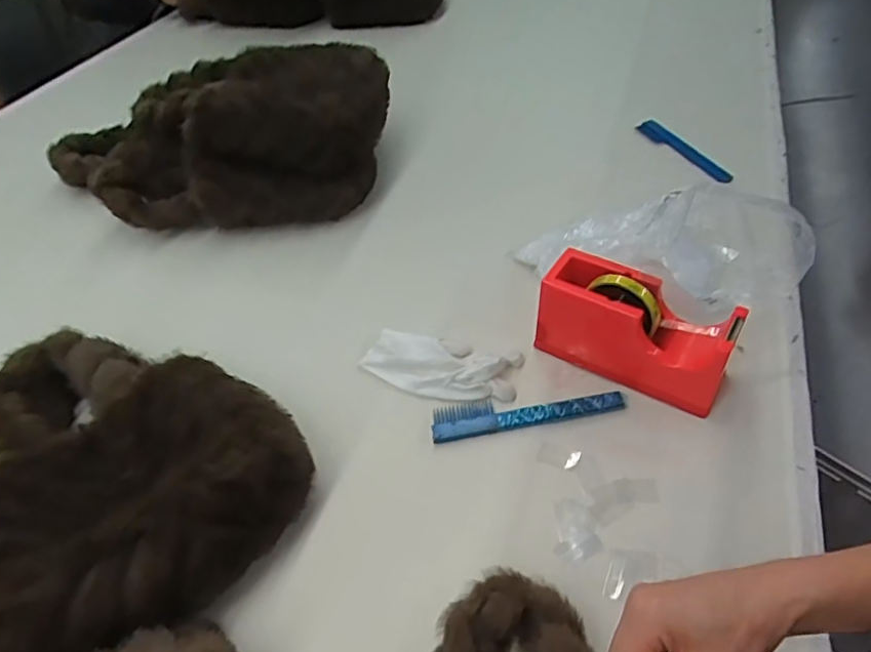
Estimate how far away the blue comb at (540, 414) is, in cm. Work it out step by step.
Opposite edges: (431, 428), (621, 393)
Real span ~ 20.4 cm
Span in the image = sqrt((621 - 431)**2 + (428 - 393)**2) = 193 px
Focal length ~ 580 px
Distance = focal length * real span / span in the image = 580 * 20.4 / 193 = 61.3 cm
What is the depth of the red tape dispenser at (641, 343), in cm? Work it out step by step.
Opposite edges: (539, 289), (728, 362)
Real span ~ 21.6 cm
Span in the image = sqrt((728 - 539)**2 + (362 - 289)**2) = 203 px
Distance = focal length * real span / span in the image = 580 * 21.6 / 203 = 61.7 cm
